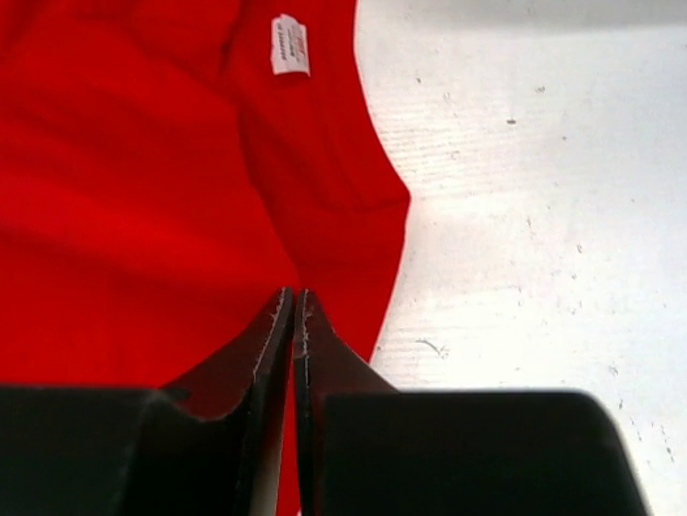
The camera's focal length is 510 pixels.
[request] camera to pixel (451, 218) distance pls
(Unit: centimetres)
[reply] About 26.7 centimetres.
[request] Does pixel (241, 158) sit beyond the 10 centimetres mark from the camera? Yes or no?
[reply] yes
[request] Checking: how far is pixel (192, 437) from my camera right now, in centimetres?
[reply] The camera is 3.9 centimetres from pixel (192, 437).
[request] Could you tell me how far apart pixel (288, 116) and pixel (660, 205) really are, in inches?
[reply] About 7.7 inches apart.
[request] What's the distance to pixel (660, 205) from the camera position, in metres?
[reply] 0.267 metres or so.
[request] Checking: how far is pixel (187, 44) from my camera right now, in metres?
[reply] It's 0.247 metres away.
